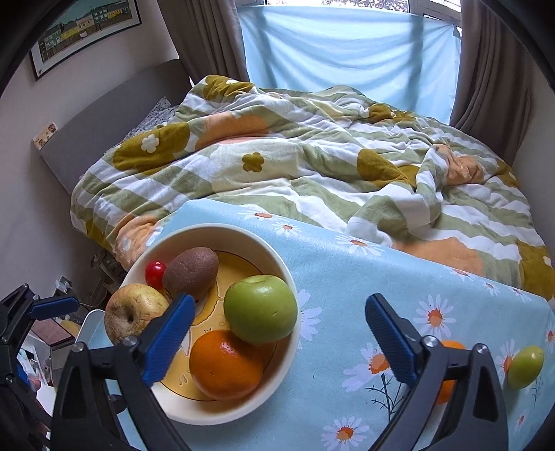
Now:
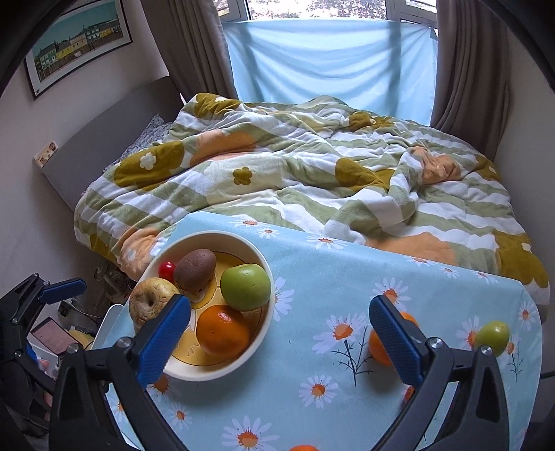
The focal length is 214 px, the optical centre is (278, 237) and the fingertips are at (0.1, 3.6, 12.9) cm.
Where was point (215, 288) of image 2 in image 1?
[216, 300]
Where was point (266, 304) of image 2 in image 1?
[289, 334]
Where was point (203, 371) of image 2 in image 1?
[201, 411]
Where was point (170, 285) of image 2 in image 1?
[157, 295]
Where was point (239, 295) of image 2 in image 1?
[251, 323]
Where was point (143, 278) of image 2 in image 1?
[127, 281]
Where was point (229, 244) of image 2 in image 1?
[236, 242]
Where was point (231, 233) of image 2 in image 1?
[239, 228]
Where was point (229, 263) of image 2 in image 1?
[236, 268]
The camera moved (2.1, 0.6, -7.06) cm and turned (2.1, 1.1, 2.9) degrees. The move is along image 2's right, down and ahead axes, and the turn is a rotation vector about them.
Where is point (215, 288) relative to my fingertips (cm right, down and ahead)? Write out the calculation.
Same point in image 1: (216, 300)
Lens distortion: small
Without the rotation = (216, 300) rotated by (-2.1, -1.1, -2.9) degrees = (214, 312)
Parallax in y = 312 − 288 = 24 px
Pixels from centre = 312 − 237 = 75 px
Depth = (focal length × move down − pixels from centre × move ahead) / parallax = (214 × 0.6 − 75 × (-7.06)) / 24 = (128.4 − (-529.5)) / 24 = 657.9 / 24 = 27.4 cm
Right of the camera ≈ -8.5 cm
Down from the camera ≈ 7.0 cm
From the fingertips = (right, down, depth) − fingertips = (-8.5, 7.0, 27.4) − (0.1, 3.6, 12.9) = (-8.6, 3.4, 14.5) cm
Between the fingers? no
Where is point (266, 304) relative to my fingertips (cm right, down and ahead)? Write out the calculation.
Same point in image 1: (289, 334)
Lens distortion: small
Without the rotation = (289, 334) rotated by (-2.1, -1.1, -2.9) degrees = (290, 343)
Parallax in y = 343 − 304 = 39 px
Pixels from centre = 343 − 237 = 106 px
Depth = (focal length × move down − pixels from centre × move ahead) / parallax = (214 × 0.6 − 106 × (-7.06)) / 39 = (128.4 − (-748.36)) / 39 = 876.76 / 39 = 22.5 cm
Right of the camera ≈ -1.3 cm
Down from the camera ≈ 7.3 cm
From the fingertips = (right, down, depth) − fingertips = (-1.3, 7.3, 22.5) − (0.1, 3.6, 12.9) = (-1.4, 3.7, 9.6) cm
Between the fingers? no
